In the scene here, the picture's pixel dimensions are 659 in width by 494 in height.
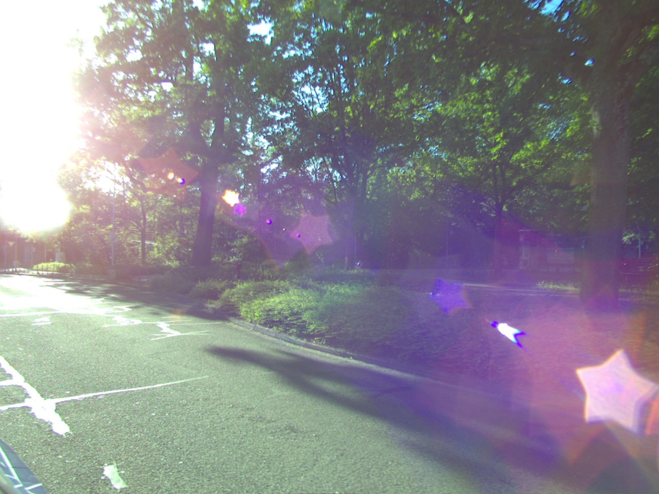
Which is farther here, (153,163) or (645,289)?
(153,163)

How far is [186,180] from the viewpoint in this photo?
26.0 metres

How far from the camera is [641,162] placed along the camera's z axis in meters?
11.8

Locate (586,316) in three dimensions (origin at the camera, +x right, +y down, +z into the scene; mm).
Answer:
(3706, 976, 5958)

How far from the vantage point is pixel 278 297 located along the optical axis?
10470 mm

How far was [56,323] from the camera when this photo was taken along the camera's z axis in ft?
36.1

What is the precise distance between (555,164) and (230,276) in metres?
16.8

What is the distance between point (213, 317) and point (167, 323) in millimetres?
1396

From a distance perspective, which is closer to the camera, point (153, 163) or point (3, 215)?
point (153, 163)

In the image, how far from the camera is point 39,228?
4854 centimetres

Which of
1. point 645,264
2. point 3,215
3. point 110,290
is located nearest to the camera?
point 110,290

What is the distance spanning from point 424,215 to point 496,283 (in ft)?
54.4

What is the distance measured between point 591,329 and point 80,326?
10.9 m

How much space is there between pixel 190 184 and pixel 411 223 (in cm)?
1698

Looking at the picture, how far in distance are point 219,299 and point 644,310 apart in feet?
40.2

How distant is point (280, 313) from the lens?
857 cm

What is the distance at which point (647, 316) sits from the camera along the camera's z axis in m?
5.79

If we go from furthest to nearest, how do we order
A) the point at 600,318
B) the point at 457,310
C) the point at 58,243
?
the point at 58,243
the point at 457,310
the point at 600,318

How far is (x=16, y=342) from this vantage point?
8.24 meters

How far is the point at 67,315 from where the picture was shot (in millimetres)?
12727

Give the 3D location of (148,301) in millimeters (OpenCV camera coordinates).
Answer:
(-7885, 2304, 17914)

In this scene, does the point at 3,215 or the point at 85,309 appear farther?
the point at 3,215

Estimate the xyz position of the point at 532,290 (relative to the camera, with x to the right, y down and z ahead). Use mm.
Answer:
(7432, 1552, 15151)
